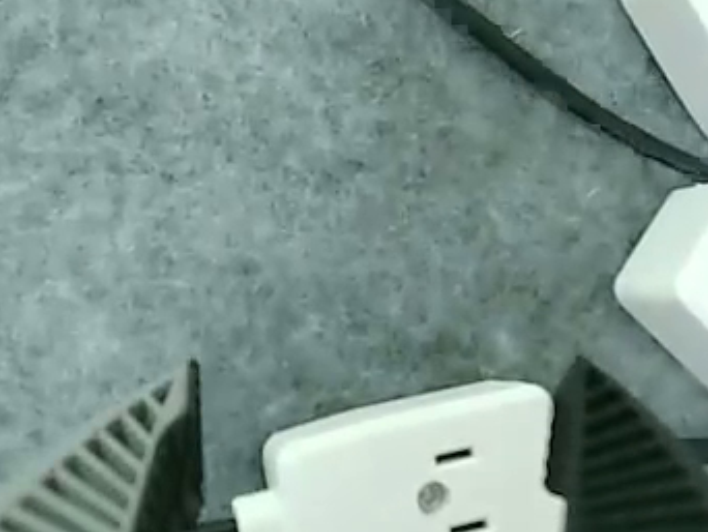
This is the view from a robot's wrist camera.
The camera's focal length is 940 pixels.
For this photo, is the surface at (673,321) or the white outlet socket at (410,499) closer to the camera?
the white outlet socket at (410,499)
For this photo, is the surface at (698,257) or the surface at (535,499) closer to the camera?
the surface at (535,499)
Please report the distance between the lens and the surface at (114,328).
13.8cm
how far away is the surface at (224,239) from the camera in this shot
14.2cm
